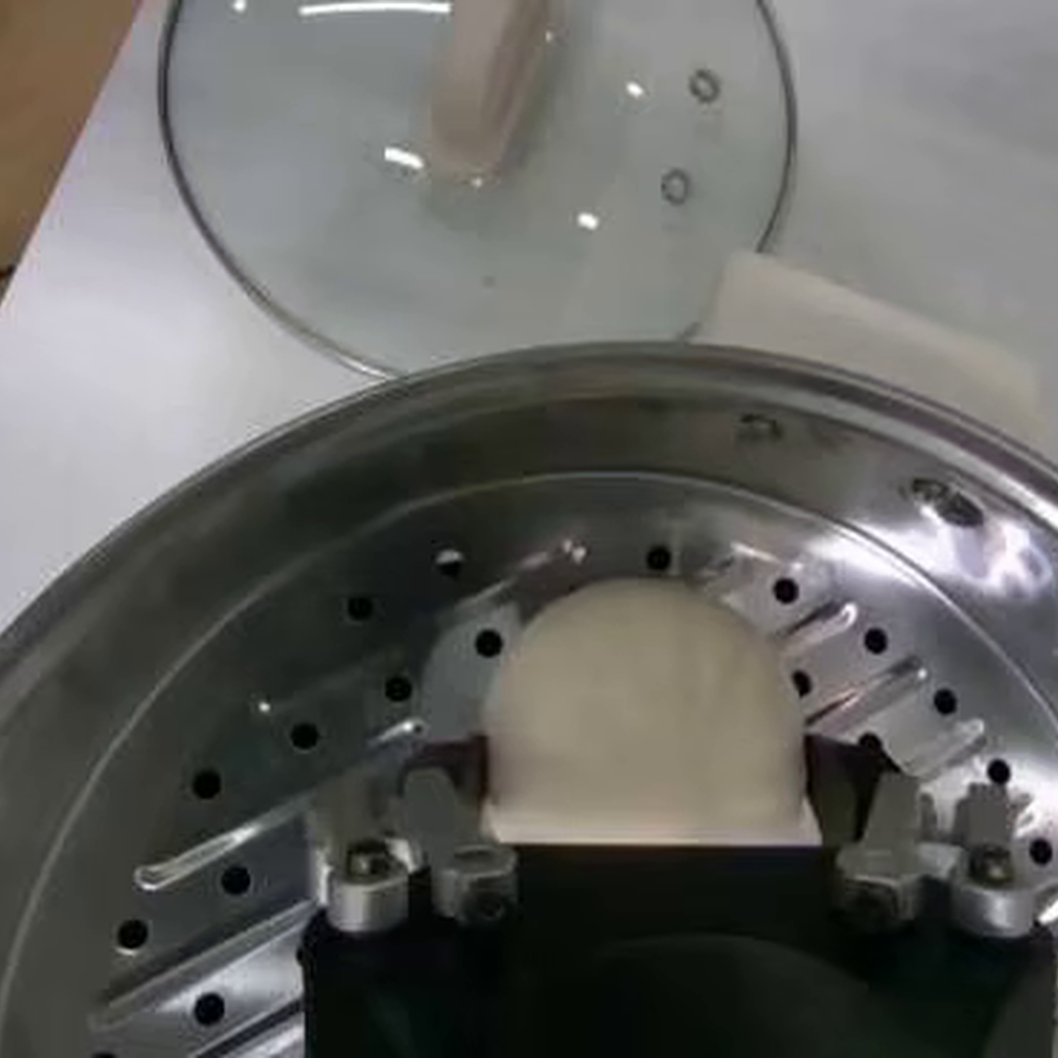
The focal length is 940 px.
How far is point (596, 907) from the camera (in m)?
0.151
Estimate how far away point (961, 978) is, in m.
0.138
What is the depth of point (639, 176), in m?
0.426
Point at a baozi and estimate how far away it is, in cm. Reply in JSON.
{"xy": [642, 720], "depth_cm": 22.3}
